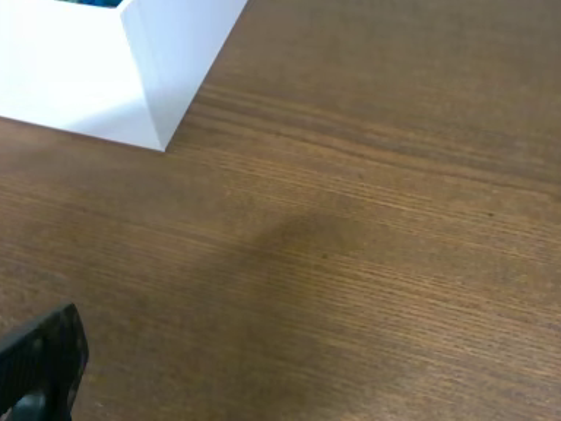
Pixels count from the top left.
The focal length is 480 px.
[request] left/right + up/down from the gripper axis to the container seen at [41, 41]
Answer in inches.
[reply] Left by 4.9 inches and up by 1.2 inches.
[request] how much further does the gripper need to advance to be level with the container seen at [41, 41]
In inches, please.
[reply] About 5.7 inches.
